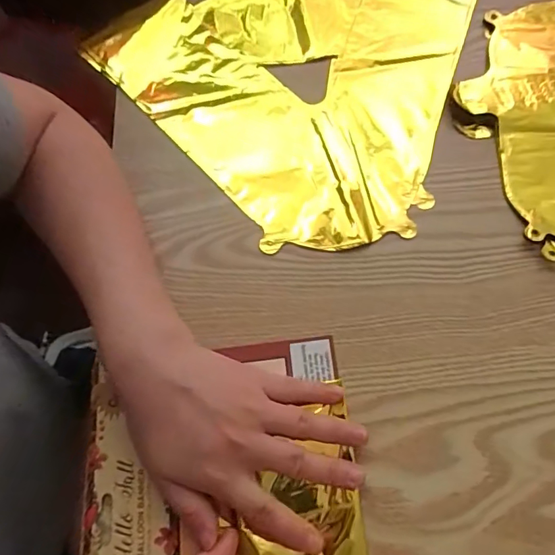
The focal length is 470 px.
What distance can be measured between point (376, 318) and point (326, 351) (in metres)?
0.043

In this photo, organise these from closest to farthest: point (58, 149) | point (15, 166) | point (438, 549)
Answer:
point (438, 549)
point (15, 166)
point (58, 149)

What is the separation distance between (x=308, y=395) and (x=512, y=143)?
0.872ft

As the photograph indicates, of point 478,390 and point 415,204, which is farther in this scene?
point 415,204

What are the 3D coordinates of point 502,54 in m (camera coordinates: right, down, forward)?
(0.204, -0.203, 0.411)

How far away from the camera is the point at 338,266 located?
13.88 inches

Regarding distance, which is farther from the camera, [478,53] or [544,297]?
[478,53]

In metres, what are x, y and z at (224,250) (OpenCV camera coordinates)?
(-0.039, -0.021, 0.364)

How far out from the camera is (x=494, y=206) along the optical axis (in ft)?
1.185

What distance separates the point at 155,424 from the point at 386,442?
14.4 centimetres

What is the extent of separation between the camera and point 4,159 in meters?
0.299

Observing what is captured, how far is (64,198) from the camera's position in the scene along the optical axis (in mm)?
335

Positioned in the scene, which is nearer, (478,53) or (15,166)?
(15,166)

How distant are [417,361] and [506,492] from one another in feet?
0.315

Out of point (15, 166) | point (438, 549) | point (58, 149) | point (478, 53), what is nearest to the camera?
point (438, 549)

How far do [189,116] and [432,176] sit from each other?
21.7cm

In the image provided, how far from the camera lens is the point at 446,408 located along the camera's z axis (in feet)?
1.002

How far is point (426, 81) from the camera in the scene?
421 mm

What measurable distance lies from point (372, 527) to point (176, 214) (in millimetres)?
260

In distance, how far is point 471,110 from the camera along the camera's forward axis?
0.384 m

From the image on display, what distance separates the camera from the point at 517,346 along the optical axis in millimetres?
317

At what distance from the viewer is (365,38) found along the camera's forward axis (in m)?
0.433

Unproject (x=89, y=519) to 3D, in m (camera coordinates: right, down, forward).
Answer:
(-0.112, 0.146, 0.297)
